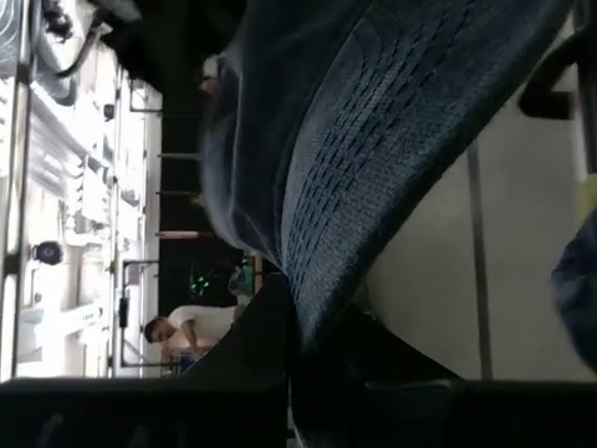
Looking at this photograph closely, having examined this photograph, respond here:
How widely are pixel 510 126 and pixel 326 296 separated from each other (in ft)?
6.107

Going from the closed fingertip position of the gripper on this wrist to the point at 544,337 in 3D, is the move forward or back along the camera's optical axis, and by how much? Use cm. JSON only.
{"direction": "forward", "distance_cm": 142.9}

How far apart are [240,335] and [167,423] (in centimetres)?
3.6

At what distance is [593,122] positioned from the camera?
41.0cm

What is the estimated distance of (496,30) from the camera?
76 mm

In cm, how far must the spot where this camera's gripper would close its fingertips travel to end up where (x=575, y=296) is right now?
26.3

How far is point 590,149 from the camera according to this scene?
1.354ft

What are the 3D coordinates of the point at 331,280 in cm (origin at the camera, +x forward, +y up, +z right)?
(8.3, -1.2, 0.7)

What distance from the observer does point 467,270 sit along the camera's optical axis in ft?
6.360

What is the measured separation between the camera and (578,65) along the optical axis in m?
0.425

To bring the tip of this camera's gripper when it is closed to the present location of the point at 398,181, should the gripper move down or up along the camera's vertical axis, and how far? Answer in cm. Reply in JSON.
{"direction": "up", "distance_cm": 2.8}

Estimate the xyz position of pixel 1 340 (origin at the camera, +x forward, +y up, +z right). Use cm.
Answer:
(261.6, -81.2, -207.0)

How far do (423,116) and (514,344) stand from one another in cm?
187.1

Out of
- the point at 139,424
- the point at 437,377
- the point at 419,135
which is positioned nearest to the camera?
the point at 139,424

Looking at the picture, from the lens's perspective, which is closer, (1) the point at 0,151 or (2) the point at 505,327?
(2) the point at 505,327

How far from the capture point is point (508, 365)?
67.07 inches

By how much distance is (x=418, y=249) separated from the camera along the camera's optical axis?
2.326 m

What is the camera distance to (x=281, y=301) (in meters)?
0.086

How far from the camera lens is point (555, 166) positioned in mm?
1496

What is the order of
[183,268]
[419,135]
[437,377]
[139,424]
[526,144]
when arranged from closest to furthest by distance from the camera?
[139,424] < [437,377] < [419,135] < [526,144] < [183,268]

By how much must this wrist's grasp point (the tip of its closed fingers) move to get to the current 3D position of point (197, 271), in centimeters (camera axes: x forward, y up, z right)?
(344.4, -41.0, -91.5)

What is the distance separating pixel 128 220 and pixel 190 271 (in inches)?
38.24

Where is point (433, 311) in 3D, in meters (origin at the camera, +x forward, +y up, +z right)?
(2.195, -0.466, 0.711)

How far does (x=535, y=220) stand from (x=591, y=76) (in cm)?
131.7

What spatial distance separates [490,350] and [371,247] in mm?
1968

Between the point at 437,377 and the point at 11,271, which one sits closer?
the point at 437,377

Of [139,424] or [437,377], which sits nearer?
[139,424]
